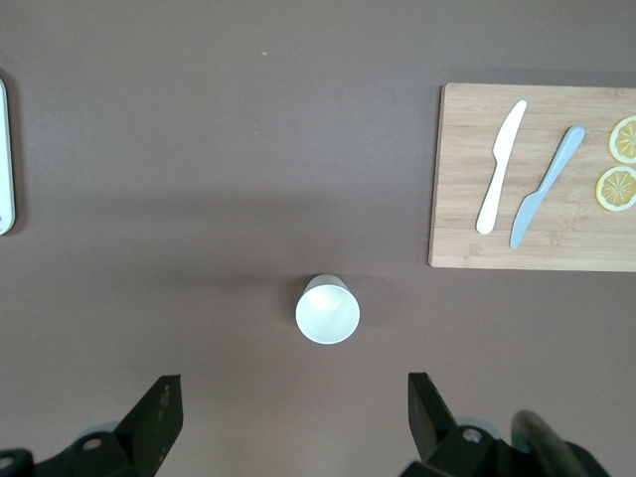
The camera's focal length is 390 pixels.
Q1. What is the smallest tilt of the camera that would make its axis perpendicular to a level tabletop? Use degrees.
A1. 10°

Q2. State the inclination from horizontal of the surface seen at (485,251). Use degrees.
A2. 1°

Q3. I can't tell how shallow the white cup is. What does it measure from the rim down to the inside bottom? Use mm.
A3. 65 mm

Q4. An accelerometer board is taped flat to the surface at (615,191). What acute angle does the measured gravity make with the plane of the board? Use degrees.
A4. 89°

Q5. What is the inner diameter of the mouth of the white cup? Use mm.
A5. 69 mm

